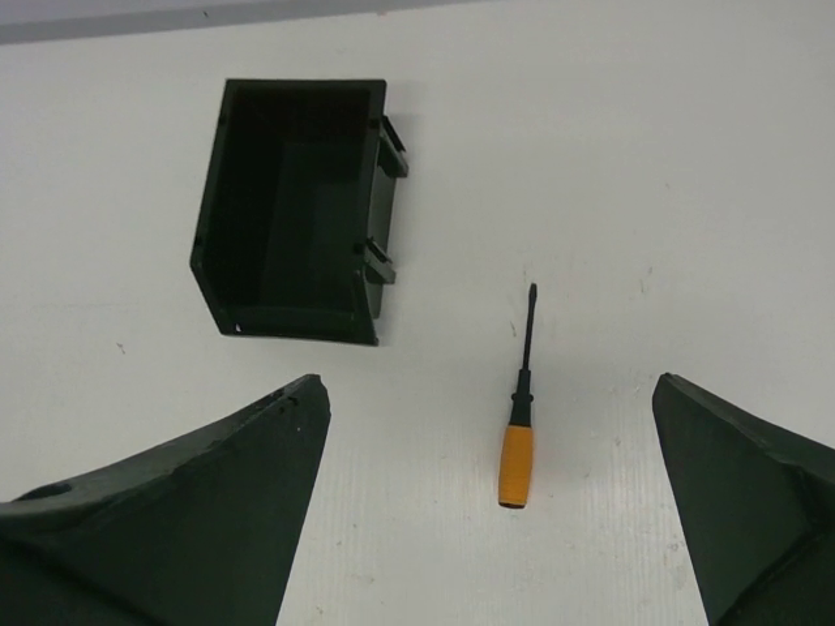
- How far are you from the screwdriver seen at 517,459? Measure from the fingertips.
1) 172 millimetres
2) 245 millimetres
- 2
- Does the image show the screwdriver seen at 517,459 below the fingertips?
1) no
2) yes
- 2
